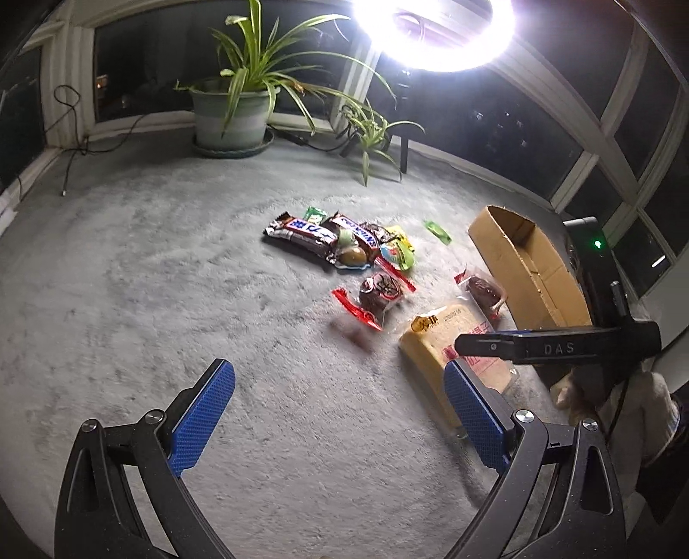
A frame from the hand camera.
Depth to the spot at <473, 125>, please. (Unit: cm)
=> 55.7 centimetres
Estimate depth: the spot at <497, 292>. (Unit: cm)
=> 28.8 centimetres
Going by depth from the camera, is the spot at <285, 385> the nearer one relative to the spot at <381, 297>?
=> yes
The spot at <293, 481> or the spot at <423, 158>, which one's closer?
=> the spot at <293, 481>
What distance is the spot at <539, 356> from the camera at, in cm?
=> 13.0 centimetres
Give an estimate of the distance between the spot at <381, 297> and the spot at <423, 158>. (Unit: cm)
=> 50.6 centimetres
